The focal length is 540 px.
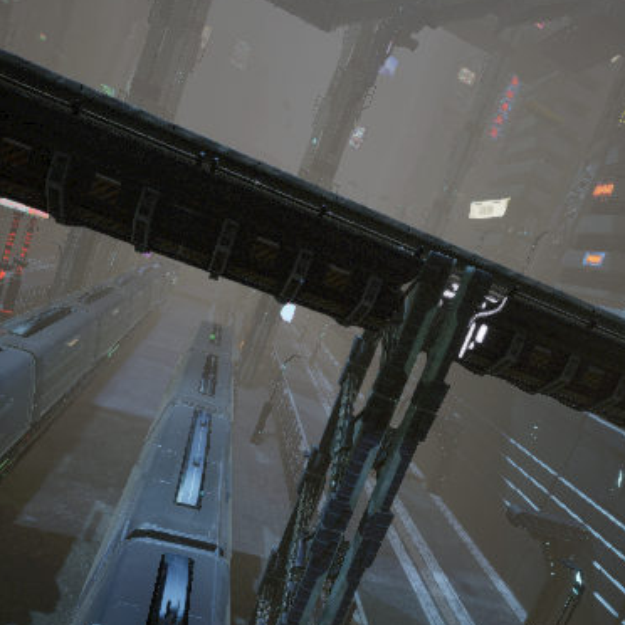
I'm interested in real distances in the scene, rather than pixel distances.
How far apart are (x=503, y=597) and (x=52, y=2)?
89163 mm

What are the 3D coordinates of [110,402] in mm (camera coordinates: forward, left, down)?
(32198, 11754, 5451)

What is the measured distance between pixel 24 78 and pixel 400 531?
23.9m

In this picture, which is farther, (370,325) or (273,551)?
(273,551)

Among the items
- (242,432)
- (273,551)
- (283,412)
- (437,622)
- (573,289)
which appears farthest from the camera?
(573,289)

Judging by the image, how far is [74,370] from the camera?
82.6ft

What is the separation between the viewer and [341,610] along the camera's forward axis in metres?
11.1

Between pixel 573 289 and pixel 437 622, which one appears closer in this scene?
pixel 437 622

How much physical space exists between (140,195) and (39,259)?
59149 mm

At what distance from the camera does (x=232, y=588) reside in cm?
1738

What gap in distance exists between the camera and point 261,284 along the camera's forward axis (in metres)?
10.0

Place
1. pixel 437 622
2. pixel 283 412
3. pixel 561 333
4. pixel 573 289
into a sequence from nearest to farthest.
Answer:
pixel 561 333 < pixel 437 622 < pixel 283 412 < pixel 573 289

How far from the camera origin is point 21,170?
29.6 ft

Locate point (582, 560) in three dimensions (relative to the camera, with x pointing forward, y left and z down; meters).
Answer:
(20.35, -10.98, 10.10)

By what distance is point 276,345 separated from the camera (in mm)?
63326

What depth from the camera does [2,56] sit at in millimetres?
7555

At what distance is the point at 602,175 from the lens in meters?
48.3

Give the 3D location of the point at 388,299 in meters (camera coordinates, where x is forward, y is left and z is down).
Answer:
(9.86, -1.44, -0.19)

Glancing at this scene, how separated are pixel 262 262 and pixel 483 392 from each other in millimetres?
26225

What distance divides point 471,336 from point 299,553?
247 inches

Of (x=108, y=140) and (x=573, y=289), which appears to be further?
(x=573, y=289)

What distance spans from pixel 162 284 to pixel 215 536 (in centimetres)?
4192

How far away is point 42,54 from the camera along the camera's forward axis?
272 ft
